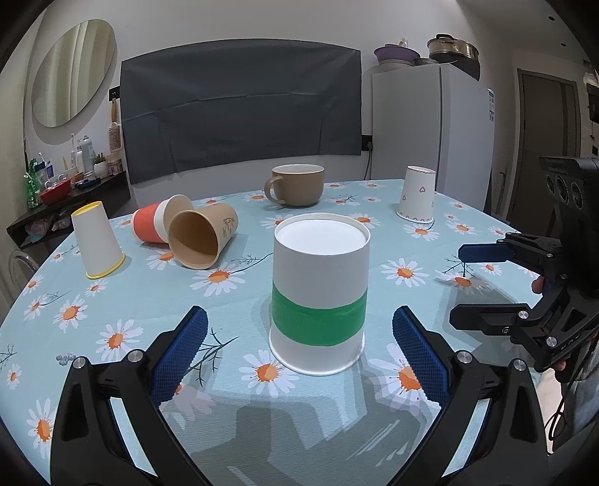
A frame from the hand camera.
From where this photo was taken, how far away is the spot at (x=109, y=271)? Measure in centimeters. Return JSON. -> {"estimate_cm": 23.3}
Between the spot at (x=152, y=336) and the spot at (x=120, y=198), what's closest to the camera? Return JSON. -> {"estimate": "spot at (x=152, y=336)"}
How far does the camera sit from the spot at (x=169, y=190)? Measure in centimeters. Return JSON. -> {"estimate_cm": 90.6}
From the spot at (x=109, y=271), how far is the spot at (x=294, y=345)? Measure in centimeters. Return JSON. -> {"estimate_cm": 27.3}
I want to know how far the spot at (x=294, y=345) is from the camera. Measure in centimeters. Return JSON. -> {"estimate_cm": 13.4}
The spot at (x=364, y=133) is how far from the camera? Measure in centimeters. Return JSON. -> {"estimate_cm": 109.7}
